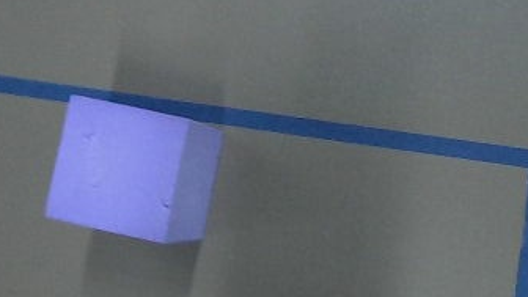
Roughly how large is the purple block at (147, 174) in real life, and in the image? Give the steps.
True size ≈ 7.9 cm
Opposite edges: (56, 155), (210, 188)
Size in pixels = √((210 − 56)² + (188 − 155)²) = 157 px
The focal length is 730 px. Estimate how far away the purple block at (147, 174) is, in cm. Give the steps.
Distance = focal length × true size / size in pixels = 730 × 7.9 / 157 = 36.7 cm
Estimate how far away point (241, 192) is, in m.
0.403
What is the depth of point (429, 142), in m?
0.397
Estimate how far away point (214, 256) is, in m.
0.401
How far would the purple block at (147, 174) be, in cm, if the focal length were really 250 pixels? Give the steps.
Distance = focal length × true size / size in pixels = 250 × 7.9 / 157 = 12.6 cm
